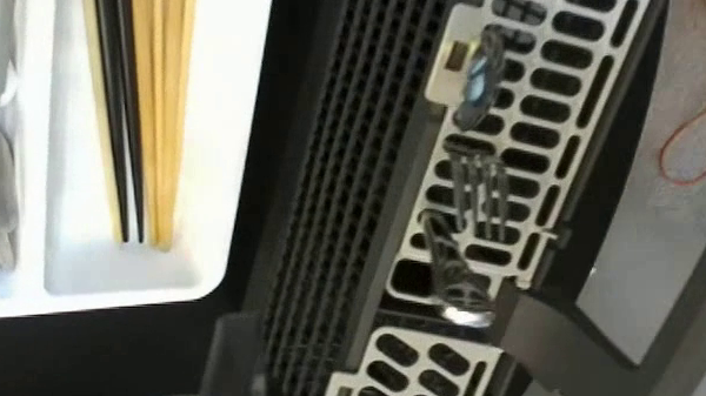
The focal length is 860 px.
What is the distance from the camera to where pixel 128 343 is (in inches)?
20.07

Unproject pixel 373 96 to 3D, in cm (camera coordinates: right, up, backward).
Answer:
(1.0, 4.8, -42.1)

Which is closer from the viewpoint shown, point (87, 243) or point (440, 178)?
point (440, 178)

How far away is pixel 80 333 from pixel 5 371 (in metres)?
0.046

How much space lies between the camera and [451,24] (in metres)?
0.351

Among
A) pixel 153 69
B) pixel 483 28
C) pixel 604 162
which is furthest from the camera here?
pixel 604 162

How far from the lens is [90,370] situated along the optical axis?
506mm

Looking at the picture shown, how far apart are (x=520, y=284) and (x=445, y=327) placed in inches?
1.65

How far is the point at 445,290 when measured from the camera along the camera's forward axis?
1.310 ft

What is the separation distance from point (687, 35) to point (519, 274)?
4.550 ft

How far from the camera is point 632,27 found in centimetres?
36.3

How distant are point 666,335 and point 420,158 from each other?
124 millimetres

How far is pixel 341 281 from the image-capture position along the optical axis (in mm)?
420

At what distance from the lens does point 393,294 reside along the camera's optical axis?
1.336 feet

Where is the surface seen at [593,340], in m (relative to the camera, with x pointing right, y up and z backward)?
(0.105, -0.063, -0.375)

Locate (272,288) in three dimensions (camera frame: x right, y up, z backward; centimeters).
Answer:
(-4.7, -5.3, -49.4)

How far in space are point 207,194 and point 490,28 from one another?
7.12 inches

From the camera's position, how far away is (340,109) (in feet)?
1.472

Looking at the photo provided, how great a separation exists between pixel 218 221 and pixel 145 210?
0.043 m

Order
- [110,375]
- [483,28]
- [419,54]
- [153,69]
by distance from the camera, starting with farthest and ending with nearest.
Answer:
[110,375]
[153,69]
[419,54]
[483,28]

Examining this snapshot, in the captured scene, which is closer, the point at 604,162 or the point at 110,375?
the point at 110,375

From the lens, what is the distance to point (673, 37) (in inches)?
63.69

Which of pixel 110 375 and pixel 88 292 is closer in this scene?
pixel 88 292
